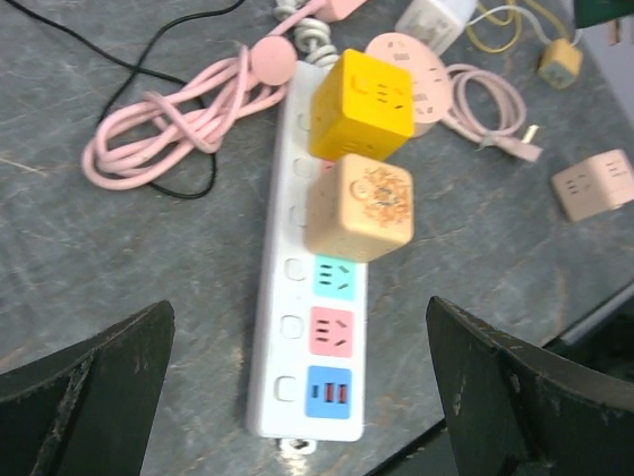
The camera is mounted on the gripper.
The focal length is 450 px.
[request] In standard image coordinates, where y grows downward, which of the yellow cube seen at (361, 107) or the beige cube plug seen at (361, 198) has the larger y value?
A. the yellow cube B. the beige cube plug
[reply] B. the beige cube plug
[request] On a round trip from its current spot to the yellow cube seen at (361, 107) and back, does the gripper's outbound leg head left in the camera view?
A. no B. yes
[reply] A. no
[request] Which side of the photo, top or bottom, should a crop start from so that the beige cube plug disappears before the round pink socket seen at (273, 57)?
A. bottom B. top
[reply] A. bottom
